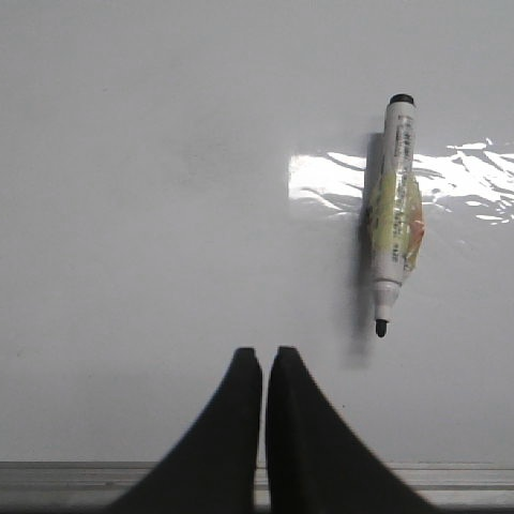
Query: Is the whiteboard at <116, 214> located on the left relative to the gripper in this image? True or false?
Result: true
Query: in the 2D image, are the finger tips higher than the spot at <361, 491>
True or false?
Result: true
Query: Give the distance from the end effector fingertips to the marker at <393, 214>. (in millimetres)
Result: 157 mm
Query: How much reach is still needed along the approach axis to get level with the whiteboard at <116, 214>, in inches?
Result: 6.5 in
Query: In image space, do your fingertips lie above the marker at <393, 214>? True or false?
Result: false
